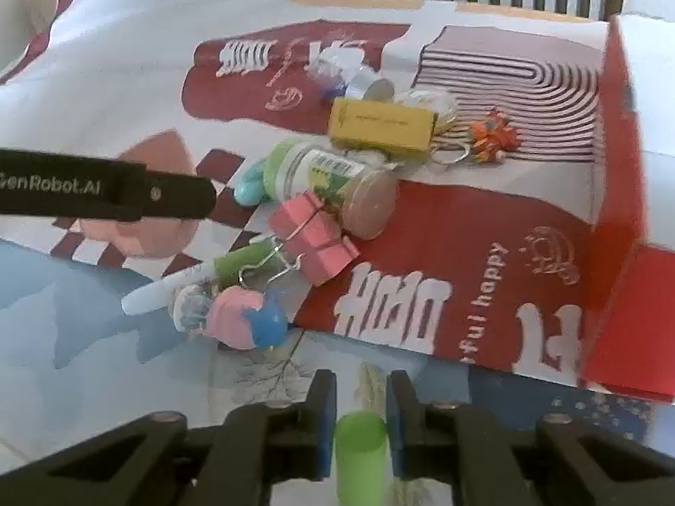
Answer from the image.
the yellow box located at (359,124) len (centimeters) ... 7.1
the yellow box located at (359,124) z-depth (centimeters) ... 34.4
